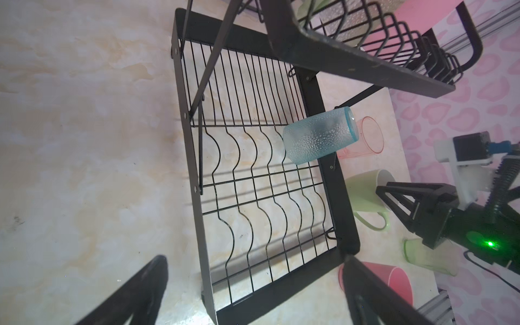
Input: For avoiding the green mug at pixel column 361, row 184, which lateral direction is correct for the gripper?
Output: left
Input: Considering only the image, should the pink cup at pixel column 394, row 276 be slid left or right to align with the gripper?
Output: left
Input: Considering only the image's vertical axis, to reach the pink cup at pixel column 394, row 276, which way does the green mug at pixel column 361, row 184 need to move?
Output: down
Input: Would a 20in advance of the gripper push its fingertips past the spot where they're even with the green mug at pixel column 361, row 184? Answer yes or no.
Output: yes
